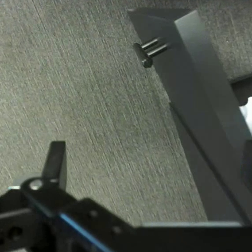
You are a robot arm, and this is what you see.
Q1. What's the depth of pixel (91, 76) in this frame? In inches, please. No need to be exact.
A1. roughly 41 inches

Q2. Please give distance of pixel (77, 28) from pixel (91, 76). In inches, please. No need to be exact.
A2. roughly 6 inches

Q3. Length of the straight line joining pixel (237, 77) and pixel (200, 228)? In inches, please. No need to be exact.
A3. roughly 40 inches

